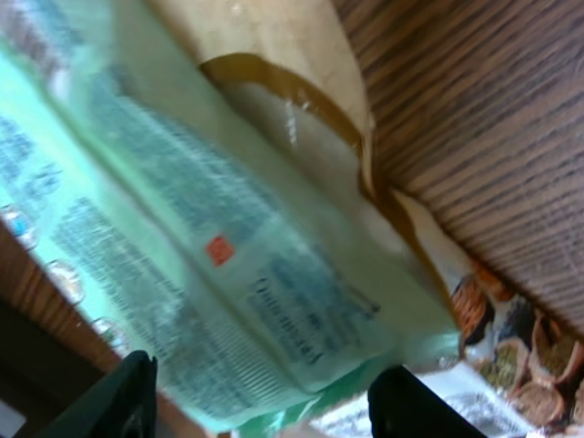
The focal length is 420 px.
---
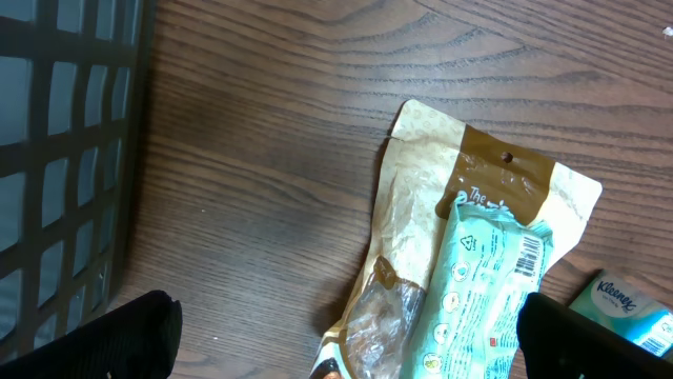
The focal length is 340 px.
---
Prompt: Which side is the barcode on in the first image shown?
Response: left

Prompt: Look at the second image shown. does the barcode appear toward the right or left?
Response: right

